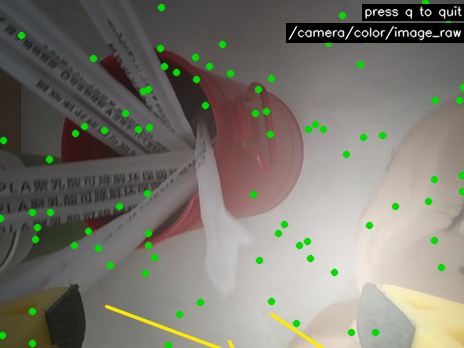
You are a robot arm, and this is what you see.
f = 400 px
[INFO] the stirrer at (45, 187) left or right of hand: left
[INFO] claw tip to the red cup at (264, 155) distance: 110 mm
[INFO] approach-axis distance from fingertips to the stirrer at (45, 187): 97 mm
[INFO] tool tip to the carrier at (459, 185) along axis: 76 mm
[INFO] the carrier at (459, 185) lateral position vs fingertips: 101 mm to the right
